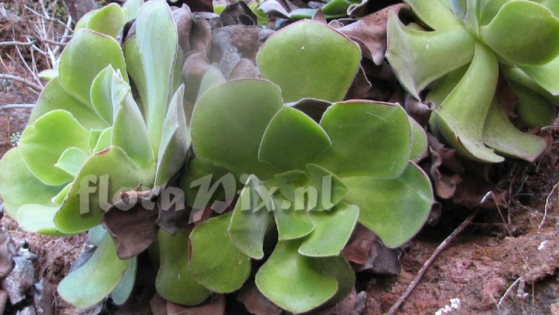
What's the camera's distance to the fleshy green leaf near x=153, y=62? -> 53.3 cm
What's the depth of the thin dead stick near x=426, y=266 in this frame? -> 54.8 cm
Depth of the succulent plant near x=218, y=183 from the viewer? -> 52.5 cm
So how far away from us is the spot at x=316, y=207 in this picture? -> 50.2 cm
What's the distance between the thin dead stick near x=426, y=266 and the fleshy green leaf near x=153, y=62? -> 23.7 cm
